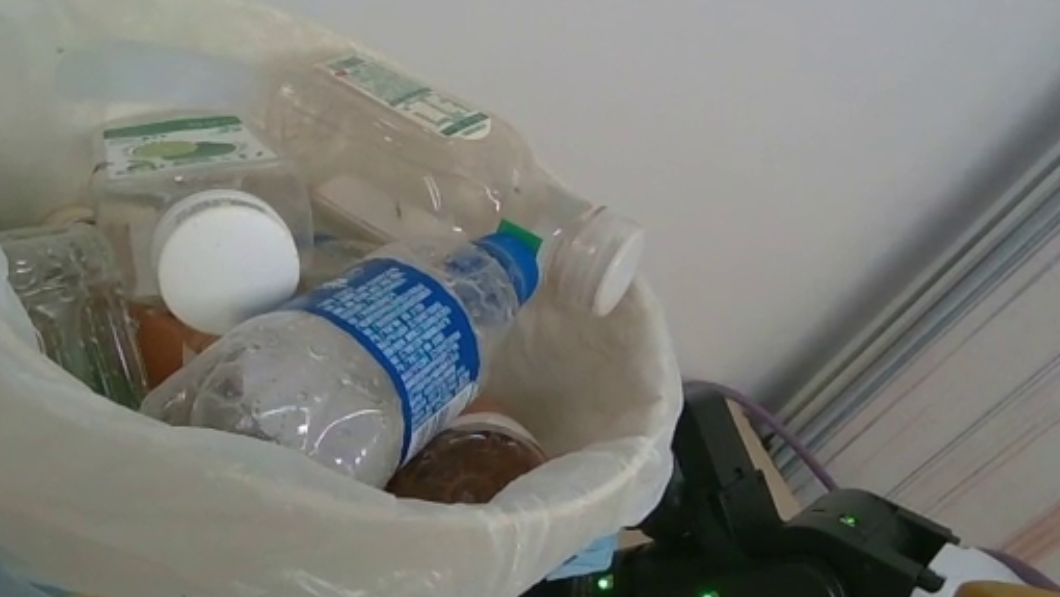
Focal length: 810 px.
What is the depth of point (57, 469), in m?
0.158
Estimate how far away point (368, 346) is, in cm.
21.3
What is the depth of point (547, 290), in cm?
31.7
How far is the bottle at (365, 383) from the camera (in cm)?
22.1
